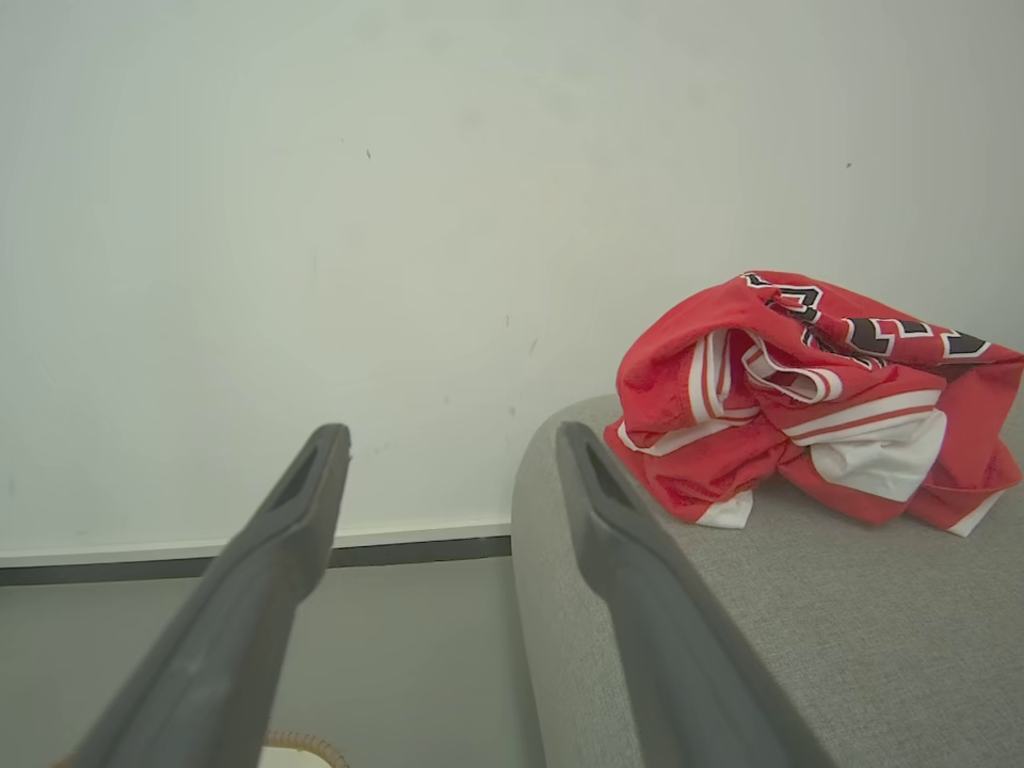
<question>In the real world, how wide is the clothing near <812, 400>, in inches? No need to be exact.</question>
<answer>6 inches.</answer>
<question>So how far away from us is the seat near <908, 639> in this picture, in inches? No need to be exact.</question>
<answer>10 inches.</answer>
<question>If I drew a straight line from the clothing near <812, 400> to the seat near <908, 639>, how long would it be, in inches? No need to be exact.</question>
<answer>5 inches.</answer>
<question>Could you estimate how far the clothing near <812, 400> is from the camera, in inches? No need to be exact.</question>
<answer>11 inches.</answer>
